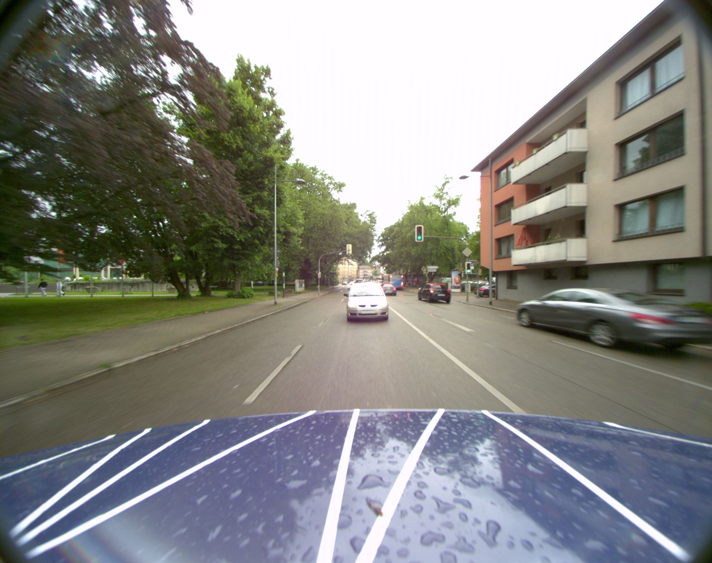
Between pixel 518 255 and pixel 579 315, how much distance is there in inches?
441

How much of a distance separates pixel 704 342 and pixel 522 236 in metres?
13.5

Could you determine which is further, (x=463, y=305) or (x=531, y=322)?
(x=463, y=305)

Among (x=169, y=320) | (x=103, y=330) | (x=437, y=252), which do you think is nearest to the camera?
(x=103, y=330)

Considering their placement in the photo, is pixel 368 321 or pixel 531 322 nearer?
pixel 531 322

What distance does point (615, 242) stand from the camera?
37.4 feet

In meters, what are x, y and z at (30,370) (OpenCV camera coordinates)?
(-6.42, 1.70, 4.91)

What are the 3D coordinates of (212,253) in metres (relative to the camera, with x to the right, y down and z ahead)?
(-10.51, -2.21, 18.11)

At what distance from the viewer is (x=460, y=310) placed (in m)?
15.0

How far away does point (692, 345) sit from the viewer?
4551 mm

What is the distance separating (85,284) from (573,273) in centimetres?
5575

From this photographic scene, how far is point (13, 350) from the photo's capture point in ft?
18.9

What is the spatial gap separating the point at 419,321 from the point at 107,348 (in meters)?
9.79

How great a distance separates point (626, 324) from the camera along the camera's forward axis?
5.36m

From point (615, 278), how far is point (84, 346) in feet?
66.1

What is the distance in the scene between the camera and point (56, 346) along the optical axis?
6400mm

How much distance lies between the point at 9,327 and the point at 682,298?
2341 centimetres

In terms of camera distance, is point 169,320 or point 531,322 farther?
point 169,320

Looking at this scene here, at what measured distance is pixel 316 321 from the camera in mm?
10984

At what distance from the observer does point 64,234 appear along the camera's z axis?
9420mm

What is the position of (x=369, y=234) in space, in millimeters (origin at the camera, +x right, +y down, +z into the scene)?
(1857, -8037, 40198)

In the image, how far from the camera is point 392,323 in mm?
9862

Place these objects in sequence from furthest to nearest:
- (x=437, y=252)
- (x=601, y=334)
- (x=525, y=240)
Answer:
(x=437, y=252), (x=525, y=240), (x=601, y=334)
